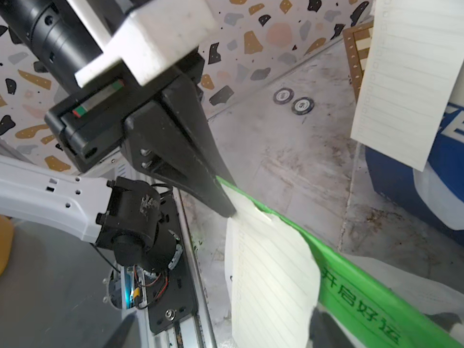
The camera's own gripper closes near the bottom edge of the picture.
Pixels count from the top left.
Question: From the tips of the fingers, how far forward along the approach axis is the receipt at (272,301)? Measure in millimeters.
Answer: 65mm.

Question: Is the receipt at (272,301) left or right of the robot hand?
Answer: Right.

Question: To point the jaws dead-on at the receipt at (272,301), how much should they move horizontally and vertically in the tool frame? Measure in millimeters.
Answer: Right by 24mm and down by 67mm.

